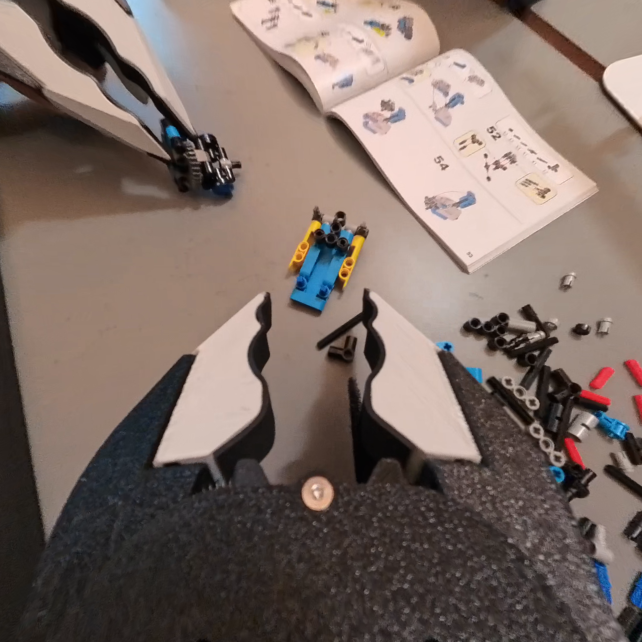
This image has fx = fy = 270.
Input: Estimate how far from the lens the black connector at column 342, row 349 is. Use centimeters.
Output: I'd say 16.7 cm.
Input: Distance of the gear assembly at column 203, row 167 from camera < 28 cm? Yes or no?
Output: Yes.
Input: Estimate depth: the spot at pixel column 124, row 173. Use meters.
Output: 0.220 m from the camera.
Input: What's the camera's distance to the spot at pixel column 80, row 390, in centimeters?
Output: Around 16.8 cm.
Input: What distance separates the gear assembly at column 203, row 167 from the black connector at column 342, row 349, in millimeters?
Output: It's about 160 mm.
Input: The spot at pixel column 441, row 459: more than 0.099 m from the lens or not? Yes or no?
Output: No.
